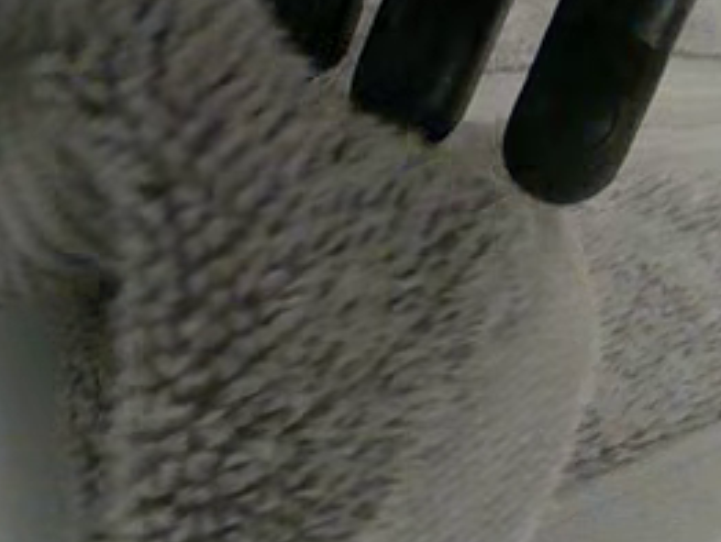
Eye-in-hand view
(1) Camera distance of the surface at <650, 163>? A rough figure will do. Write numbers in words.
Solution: two hundred thirty-nine millimetres
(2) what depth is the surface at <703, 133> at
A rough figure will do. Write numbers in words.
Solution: two hundred fifty-six millimetres
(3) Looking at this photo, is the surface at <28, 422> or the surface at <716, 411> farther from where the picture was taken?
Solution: the surface at <716, 411>
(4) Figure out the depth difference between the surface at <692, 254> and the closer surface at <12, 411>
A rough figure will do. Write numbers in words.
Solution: eighty-eight millimetres
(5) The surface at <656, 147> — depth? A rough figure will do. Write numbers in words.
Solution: two hundred forty-four millimetres
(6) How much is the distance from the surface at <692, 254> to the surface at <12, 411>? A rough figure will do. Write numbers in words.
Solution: one hundred forty-two millimetres
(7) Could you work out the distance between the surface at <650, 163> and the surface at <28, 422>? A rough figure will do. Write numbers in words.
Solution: one hundred fifty-two millimetres
